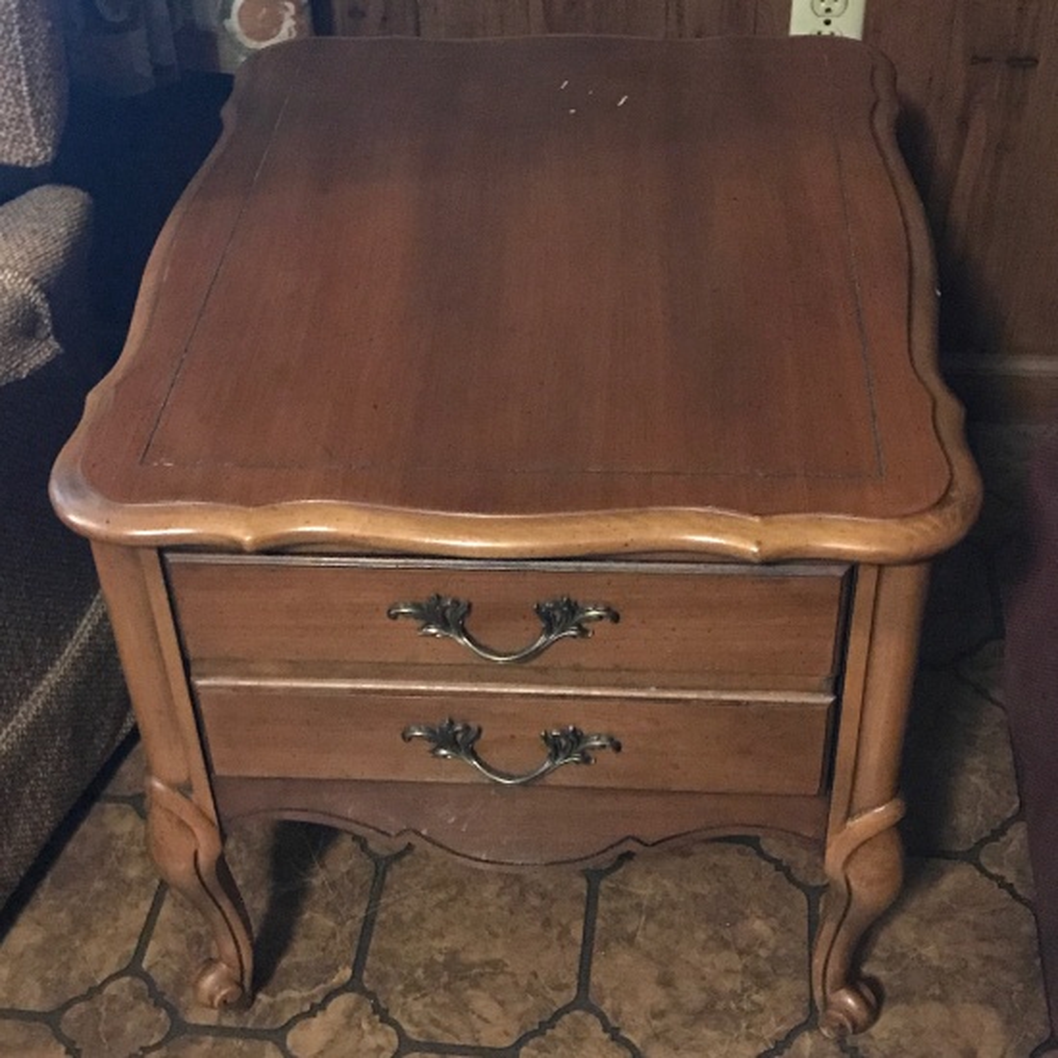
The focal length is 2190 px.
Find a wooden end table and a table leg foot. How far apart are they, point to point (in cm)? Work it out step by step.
Wooden end table: pixel (529, 462), depth ≈ 134.7 cm
Table leg foot: pixel (202, 891), depth ≈ 155.4 cm
Offset in the image plane ≈ 37.8 cm
Depth offset = 155.4 - 134.7 = 20.7 cm
Straight-line distance = sqrt(offset in the image plane^2 + depth offset^2) = sqrt(37.8^2 + 20.7^2) = 43.1 cm
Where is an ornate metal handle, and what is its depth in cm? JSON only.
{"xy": [458, 612], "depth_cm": 135.8}
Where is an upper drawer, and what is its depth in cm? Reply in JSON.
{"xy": [508, 618], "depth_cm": 136.6}
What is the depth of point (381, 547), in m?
1.316
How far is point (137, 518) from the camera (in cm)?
132.2
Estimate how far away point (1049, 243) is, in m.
2.021
